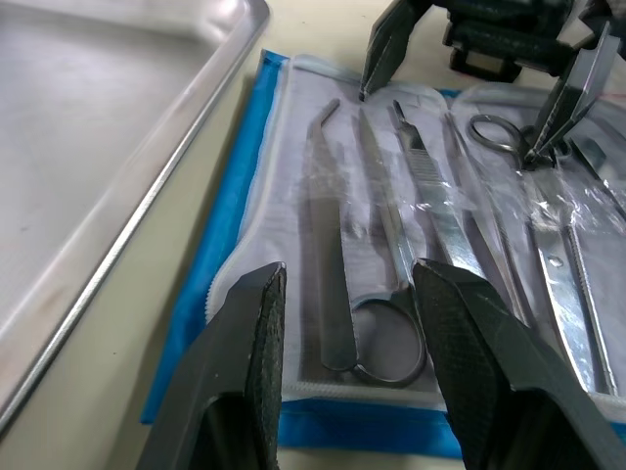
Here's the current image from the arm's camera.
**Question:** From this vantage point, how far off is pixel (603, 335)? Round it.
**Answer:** 0.11 meters

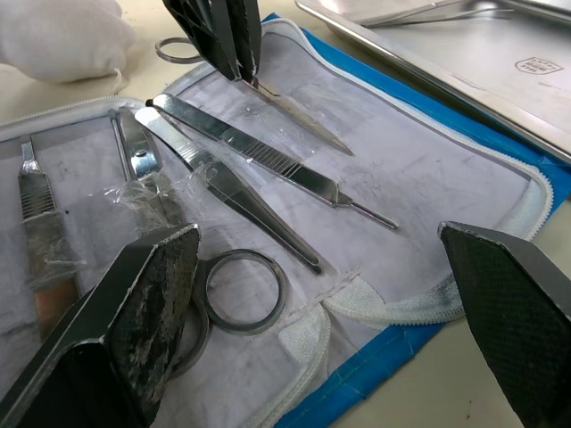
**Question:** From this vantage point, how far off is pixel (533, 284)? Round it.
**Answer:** 0.06 meters

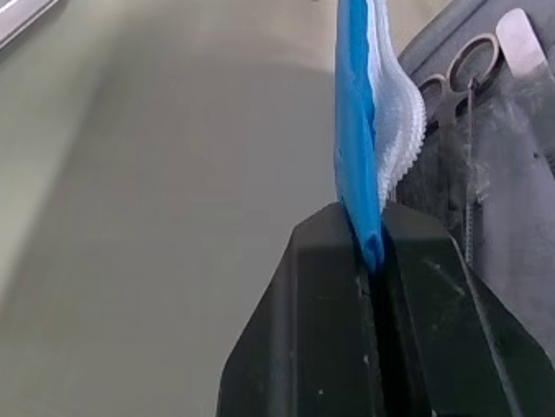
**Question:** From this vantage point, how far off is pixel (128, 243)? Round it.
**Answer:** 0.16 meters

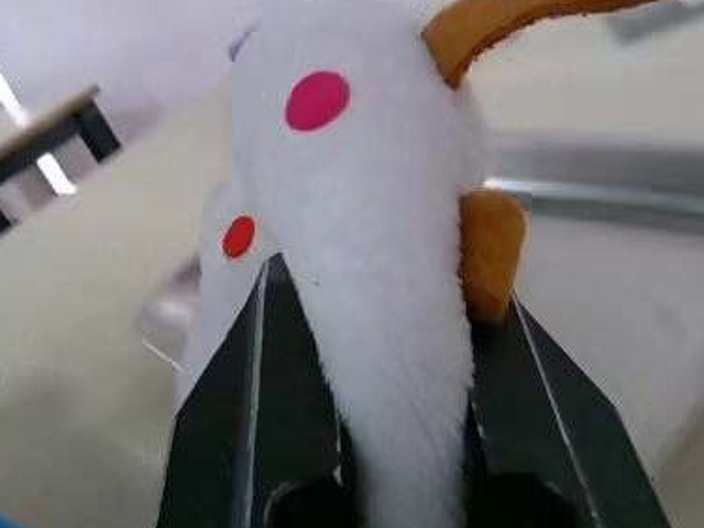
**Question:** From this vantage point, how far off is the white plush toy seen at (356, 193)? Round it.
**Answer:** 0.07 meters

